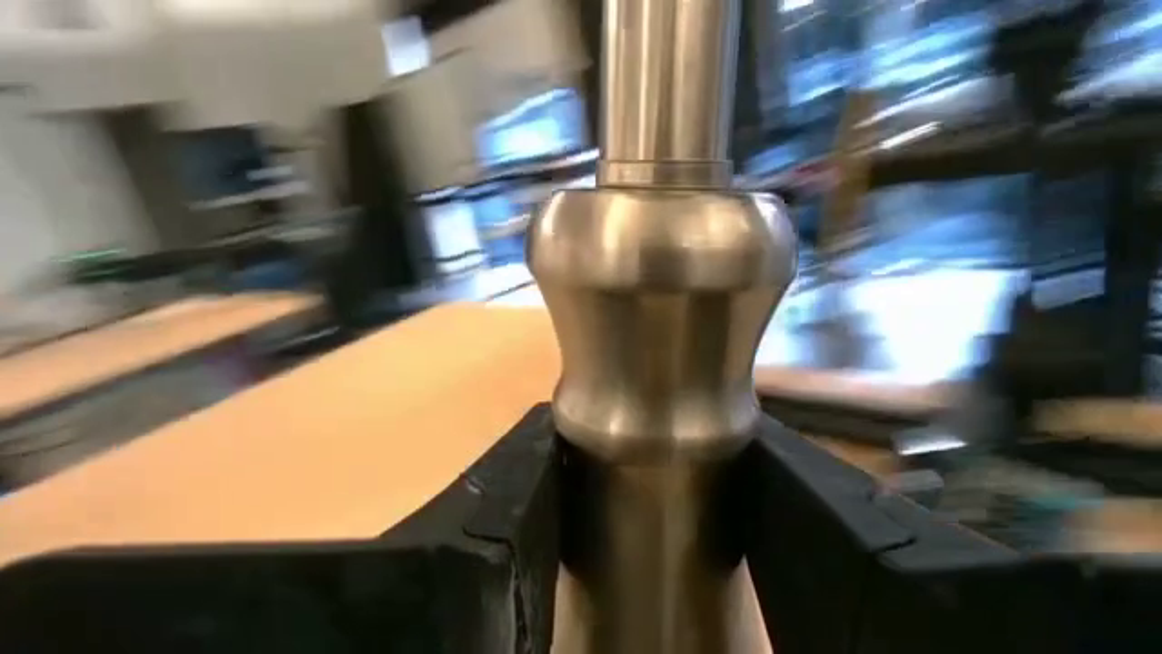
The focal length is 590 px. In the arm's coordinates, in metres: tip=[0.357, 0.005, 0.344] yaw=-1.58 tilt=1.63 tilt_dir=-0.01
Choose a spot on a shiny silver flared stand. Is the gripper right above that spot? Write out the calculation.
Shiny silver flared stand: pixel (665, 311)
Going straight down, the gripper lands: below the picture
Offset right in the picture ~ 0.005 m
Offset up in the picture ~ -0.025 m (as if seen from straight overhead; perspective puts the point's pixel above the landing spot)
Picture right, in the arm's axes = (cos(yaw), sin(yaw)) = (cos(-1.58), sin(-1.58)) = (-0.009, -1.000)
Picture up, in the arm's axes = (-sin(yaw), cos(yaw)) = (1.000, -0.009)
Move = offset right * picture right + offset up * picture up = 0.005 * (-0.009, -1.000) + (-0.025) * (1.000, -0.009) = (-0.025, -0.005) m
Target = tip + move = (0.357, 0.005) + (-0.025, -0.005) = (0.332, 0.000) m
Length of the move = sqrt((-0.025)**2 + (-0.005)**2) = 0.025 m
Lined up (within 0.02 m)? 0.025 >= 0.02, so no
